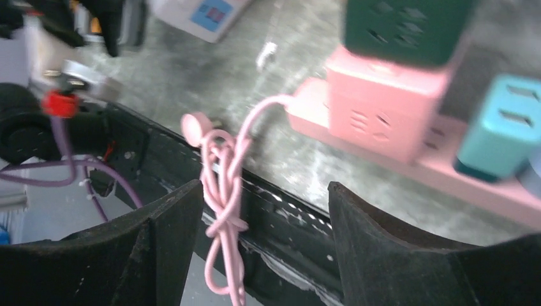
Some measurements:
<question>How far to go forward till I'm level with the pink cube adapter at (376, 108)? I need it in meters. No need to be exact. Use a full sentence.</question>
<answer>Moving straight along its axis, the tool tip reaches the level of the pink cube adapter at (376, 108) after 0.04 m.</answer>
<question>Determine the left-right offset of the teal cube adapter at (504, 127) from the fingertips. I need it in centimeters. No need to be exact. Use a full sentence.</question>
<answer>The lateral offset of the teal cube adapter at (504, 127) from the gripper fingertips is 11 cm to the right.</answer>
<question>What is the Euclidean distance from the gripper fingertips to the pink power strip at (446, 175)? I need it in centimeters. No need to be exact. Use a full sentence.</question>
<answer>From the end effector fingertips to the pink power strip at (446, 175) it is 11 cm.</answer>
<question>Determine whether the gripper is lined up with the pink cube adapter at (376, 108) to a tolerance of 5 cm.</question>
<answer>No.</answer>
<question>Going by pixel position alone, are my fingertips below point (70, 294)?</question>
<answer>No.</answer>
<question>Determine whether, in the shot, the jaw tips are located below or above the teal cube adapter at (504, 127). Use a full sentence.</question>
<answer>In the shot, the jaw tips are below the teal cube adapter at (504, 127).</answer>
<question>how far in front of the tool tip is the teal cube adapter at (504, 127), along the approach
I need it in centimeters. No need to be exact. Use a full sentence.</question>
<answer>The remaining forward travel before the fingers are even with the teal cube adapter at (504, 127) is 1 cm.</answer>
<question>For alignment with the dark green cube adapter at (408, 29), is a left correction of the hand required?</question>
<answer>No.</answer>
